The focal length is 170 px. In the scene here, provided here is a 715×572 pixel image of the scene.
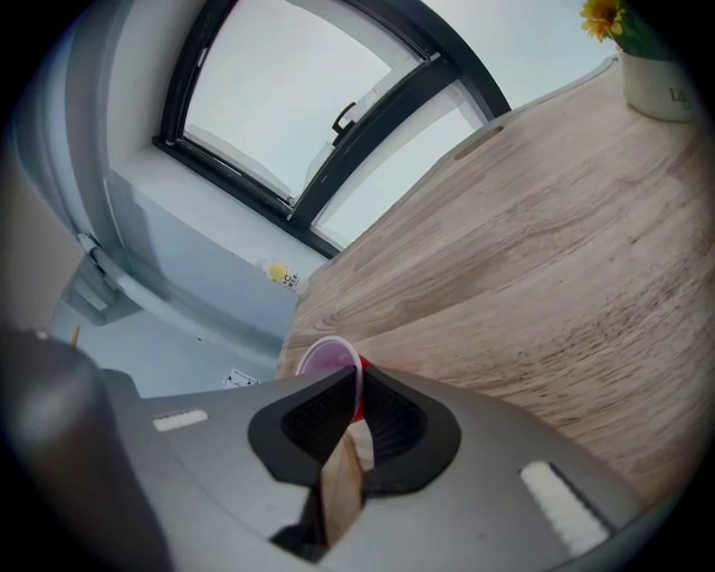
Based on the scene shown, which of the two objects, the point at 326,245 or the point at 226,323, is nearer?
the point at 326,245

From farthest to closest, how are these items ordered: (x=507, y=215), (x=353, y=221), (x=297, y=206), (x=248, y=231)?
(x=353, y=221) > (x=297, y=206) > (x=248, y=231) > (x=507, y=215)

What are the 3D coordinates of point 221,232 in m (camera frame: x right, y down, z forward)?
(-0.511, -0.187, 0.510)

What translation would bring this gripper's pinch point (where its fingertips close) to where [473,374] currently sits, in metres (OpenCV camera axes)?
(0.094, 0.017, -0.001)

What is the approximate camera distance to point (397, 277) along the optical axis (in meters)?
0.236

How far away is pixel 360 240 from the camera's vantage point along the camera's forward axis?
0.415m

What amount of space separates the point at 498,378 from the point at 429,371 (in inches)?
2.32

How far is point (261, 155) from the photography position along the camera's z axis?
1.848 ft

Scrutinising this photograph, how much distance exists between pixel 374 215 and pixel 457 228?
0.605 m

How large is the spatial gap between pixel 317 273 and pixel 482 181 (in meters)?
0.517

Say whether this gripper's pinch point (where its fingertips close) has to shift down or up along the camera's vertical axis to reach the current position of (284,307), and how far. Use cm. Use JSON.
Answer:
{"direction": "down", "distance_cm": 6.9}

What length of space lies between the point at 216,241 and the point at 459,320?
0.715 metres

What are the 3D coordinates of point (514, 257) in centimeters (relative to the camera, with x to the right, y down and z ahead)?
(13.6, -2.3, 11.7)

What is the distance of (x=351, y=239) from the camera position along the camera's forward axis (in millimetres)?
855

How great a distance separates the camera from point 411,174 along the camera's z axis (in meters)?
0.580

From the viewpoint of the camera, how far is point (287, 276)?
21.94 inches

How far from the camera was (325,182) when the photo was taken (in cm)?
59.8

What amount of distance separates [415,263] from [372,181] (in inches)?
21.80

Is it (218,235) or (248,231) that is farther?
(248,231)

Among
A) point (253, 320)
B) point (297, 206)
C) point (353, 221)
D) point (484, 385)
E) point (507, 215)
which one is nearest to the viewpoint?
point (484, 385)

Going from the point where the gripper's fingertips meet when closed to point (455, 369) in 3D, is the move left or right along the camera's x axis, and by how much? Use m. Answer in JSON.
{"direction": "right", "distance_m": 0.085}

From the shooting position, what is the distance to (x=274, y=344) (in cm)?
116.8

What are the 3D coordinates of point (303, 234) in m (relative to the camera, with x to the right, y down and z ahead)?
(-0.266, -0.233, 0.759)

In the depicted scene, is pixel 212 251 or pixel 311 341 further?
pixel 212 251

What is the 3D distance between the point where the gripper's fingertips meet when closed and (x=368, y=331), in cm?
12.4

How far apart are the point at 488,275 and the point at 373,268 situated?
0.626ft

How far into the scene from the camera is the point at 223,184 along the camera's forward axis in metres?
0.557
